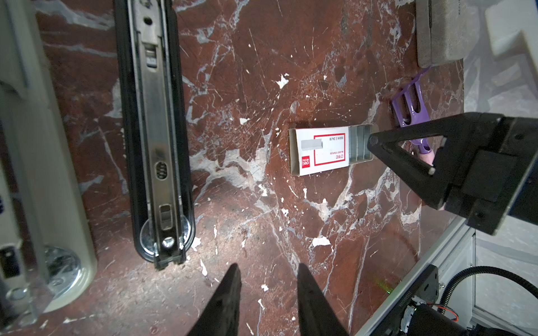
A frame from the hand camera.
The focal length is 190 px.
the box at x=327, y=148 along-axis distance ahead of gripper = 4.3 inches
finger alignment to the box = 2.4 inches right, then 0.8 inches up
